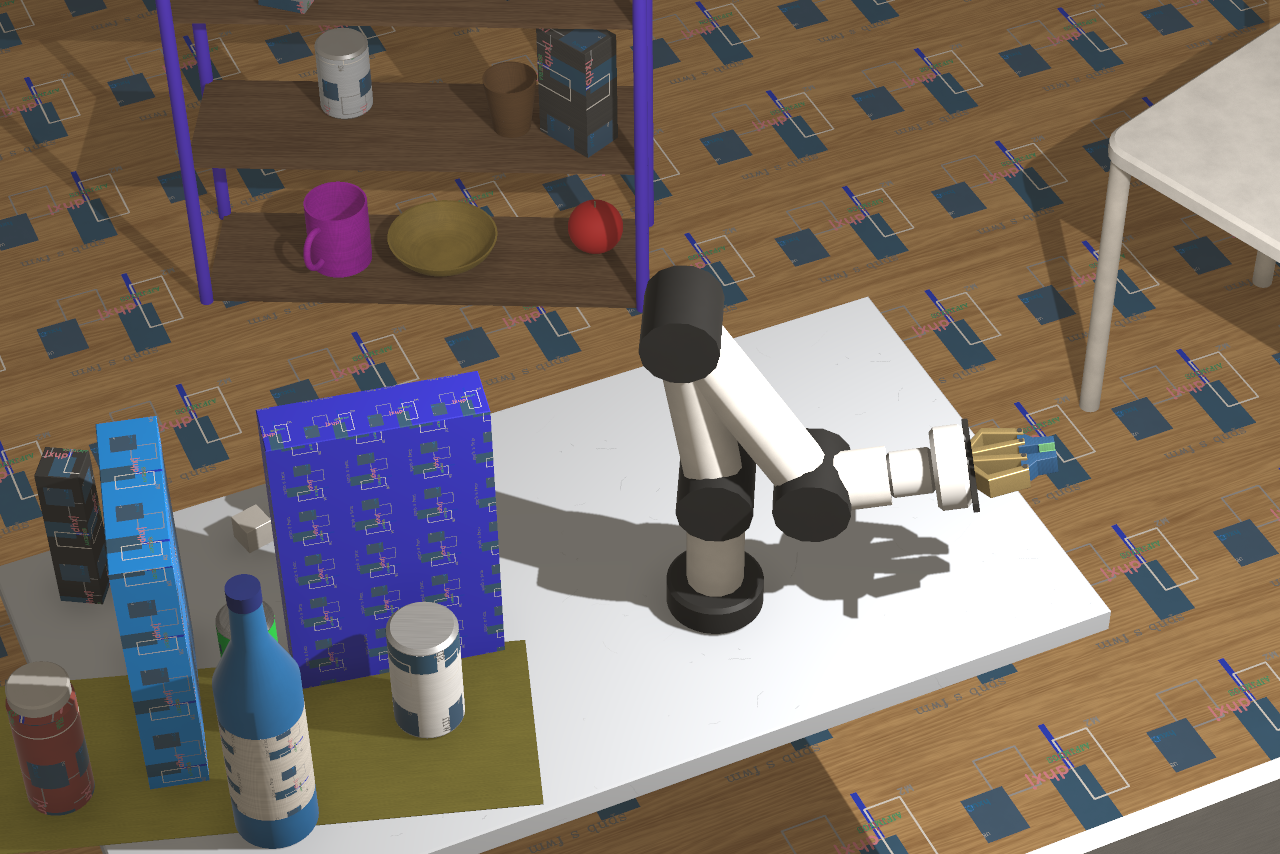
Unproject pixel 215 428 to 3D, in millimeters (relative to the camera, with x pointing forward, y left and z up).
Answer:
(4028, 584, -2)

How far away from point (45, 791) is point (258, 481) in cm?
136.2

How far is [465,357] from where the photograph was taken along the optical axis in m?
4.128

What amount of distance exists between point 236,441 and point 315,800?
144.8 centimetres

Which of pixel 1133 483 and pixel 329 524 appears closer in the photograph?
pixel 329 524

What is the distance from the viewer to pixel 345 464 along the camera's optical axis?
8.424 feet

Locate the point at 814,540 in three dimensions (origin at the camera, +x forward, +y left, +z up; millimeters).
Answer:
(2681, -160, -104)

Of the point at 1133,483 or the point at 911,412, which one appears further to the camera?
the point at 1133,483

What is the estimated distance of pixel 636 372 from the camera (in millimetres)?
3066

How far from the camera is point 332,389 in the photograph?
4082 millimetres

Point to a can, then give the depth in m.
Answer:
(425, 669), 2.635 m

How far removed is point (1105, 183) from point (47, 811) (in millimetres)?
2266

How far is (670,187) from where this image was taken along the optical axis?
4399 mm

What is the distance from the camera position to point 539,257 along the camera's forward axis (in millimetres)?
4272

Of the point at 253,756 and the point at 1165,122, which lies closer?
the point at 253,756

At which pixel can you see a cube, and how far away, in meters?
[252, 528], 2.865 meters

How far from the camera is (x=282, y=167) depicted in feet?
13.272

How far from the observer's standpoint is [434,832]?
2627mm

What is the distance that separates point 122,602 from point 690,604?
567 mm
